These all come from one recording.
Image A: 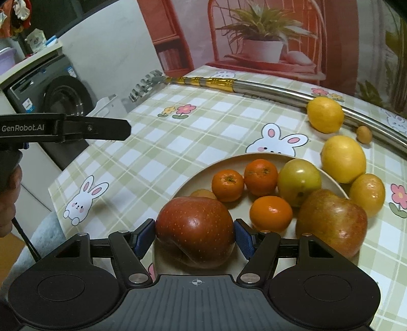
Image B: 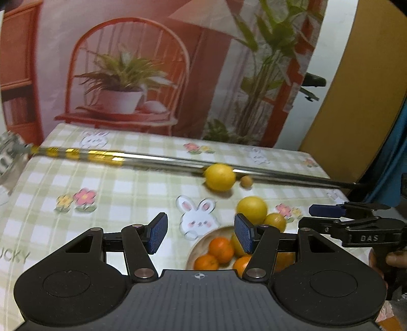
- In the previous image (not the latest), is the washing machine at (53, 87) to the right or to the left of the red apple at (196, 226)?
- Left.
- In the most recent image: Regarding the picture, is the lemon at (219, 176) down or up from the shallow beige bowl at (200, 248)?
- Up.
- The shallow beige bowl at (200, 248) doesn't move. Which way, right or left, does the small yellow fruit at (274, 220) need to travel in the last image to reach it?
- Left.
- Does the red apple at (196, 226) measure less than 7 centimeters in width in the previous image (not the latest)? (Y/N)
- Y.
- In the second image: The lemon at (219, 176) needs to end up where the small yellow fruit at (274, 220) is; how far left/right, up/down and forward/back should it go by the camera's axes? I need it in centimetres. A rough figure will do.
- 9 centimeters to the right, 8 centimeters down, 5 centimeters back.
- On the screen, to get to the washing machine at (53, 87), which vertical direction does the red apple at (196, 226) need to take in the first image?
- Up.
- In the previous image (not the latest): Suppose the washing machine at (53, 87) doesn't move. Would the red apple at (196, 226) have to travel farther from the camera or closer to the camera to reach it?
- Farther.
